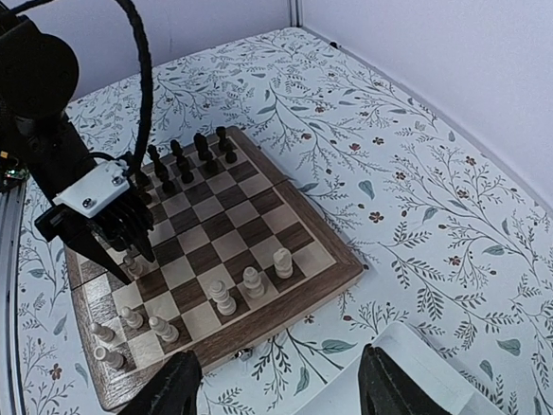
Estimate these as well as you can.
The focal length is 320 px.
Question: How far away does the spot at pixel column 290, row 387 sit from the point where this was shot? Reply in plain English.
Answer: The spot at pixel column 290, row 387 appears at a camera distance of 26 cm.

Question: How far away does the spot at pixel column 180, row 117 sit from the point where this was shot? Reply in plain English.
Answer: The spot at pixel column 180, row 117 appears at a camera distance of 54 cm.

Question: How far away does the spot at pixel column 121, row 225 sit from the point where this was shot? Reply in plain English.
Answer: The spot at pixel column 121, row 225 appears at a camera distance of 19 cm.

